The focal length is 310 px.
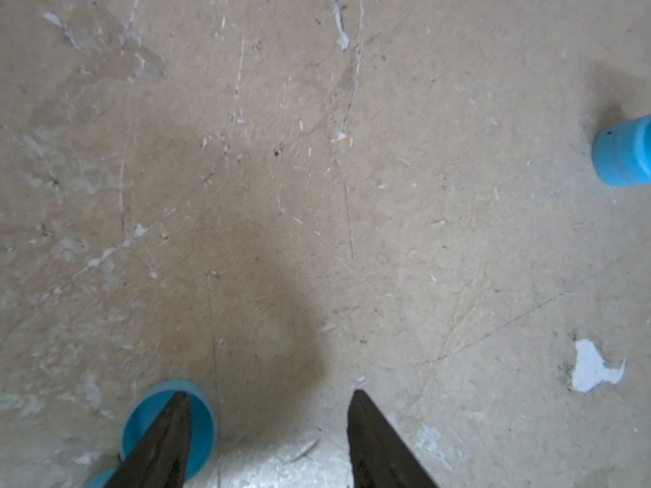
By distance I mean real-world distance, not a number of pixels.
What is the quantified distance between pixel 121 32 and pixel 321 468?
5.93 inches

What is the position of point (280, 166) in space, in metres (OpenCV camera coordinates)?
(-0.016, -0.025, 0.107)

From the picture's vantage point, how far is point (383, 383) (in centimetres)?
12.1

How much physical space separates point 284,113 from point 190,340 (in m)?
0.079

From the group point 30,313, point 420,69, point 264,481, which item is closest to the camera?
point 30,313

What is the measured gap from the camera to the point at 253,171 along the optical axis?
10.4 centimetres

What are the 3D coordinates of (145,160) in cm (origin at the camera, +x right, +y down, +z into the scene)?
(-5.7, -2.5, 9.1)

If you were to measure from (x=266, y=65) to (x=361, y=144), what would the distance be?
4.3 centimetres

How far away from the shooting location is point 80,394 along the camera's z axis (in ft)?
0.274

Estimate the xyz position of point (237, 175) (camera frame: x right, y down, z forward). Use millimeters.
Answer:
(-30, -22, 102)

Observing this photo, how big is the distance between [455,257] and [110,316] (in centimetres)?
12.5

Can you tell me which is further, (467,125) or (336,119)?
(467,125)

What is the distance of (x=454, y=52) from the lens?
135mm

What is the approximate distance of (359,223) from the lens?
118 millimetres

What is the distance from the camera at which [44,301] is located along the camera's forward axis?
80 mm

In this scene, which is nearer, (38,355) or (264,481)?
(38,355)

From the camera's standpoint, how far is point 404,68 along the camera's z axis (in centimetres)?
12.6

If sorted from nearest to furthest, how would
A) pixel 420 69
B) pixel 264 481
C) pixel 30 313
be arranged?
pixel 30 313, pixel 264 481, pixel 420 69

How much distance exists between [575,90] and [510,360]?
116mm

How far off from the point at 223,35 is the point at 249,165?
0.043 m

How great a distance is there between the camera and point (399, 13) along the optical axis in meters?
0.126

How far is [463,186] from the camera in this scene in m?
0.136

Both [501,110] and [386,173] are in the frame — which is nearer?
[386,173]
